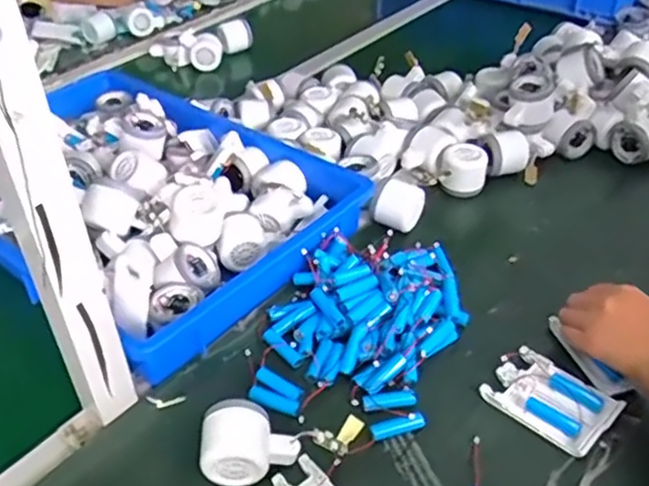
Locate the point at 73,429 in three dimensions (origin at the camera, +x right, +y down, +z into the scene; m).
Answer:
(-0.239, 0.178, 0.619)

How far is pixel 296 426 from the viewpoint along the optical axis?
62.0 centimetres

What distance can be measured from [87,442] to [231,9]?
1.278 metres

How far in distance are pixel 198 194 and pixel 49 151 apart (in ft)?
0.998

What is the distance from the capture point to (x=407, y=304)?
0.707 m

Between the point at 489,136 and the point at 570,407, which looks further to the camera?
the point at 489,136

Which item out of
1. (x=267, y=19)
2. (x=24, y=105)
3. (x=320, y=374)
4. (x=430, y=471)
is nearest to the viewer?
(x=24, y=105)

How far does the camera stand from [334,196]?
0.859 meters

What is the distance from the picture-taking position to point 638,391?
25.18 inches

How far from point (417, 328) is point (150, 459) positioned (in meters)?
0.296

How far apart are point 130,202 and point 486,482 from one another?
19.04 inches

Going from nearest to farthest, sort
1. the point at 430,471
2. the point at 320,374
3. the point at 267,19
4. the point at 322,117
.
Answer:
the point at 430,471, the point at 320,374, the point at 322,117, the point at 267,19

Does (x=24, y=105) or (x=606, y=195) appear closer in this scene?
(x=24, y=105)

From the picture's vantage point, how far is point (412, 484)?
1.904 feet

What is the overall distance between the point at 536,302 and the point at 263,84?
0.570 m

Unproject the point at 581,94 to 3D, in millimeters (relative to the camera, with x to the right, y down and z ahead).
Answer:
(381, -221, 1005)

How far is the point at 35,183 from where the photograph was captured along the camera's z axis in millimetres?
449

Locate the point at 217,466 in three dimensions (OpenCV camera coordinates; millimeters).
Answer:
(-91, 189, 556)

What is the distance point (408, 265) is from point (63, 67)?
3.171 feet

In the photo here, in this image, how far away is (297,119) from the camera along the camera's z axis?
3.321 ft

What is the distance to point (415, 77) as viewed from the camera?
3.646 feet

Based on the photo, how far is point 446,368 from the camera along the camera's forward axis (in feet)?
2.271
